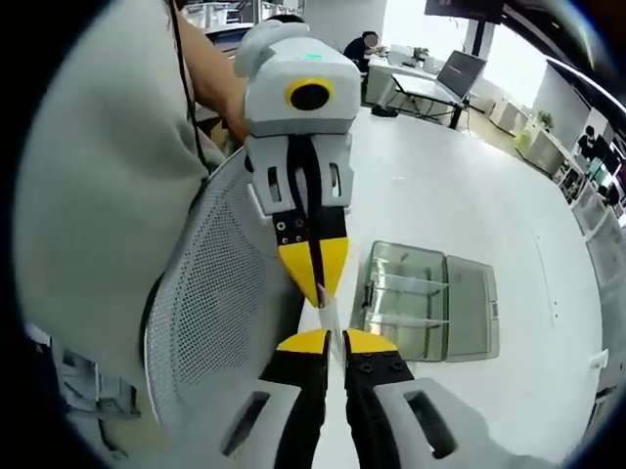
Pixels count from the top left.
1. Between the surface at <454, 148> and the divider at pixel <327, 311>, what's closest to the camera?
divider at pixel <327, 311>
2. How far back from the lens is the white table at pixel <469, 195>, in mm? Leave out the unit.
423
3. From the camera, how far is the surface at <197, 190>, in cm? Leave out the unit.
18.1
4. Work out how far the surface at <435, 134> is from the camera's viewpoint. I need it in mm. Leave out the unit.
591
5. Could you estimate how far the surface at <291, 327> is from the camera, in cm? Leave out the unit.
27.1
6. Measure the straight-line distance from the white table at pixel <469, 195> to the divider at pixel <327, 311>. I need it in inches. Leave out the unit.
19.1
